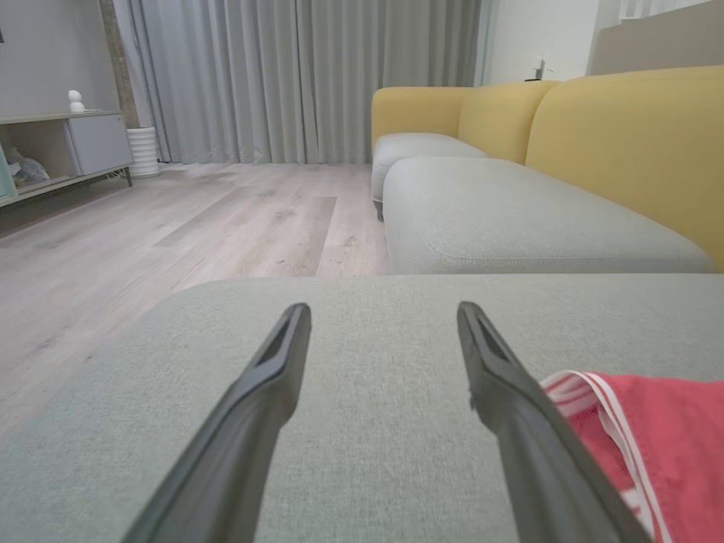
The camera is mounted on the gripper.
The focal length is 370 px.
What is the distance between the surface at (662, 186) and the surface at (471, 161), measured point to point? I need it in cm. 67 centimeters
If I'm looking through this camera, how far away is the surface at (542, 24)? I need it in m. 2.06 meters
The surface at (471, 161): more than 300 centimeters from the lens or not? no
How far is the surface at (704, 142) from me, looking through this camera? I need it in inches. 28 inches
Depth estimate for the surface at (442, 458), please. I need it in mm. 213 millimeters
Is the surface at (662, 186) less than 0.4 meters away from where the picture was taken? no
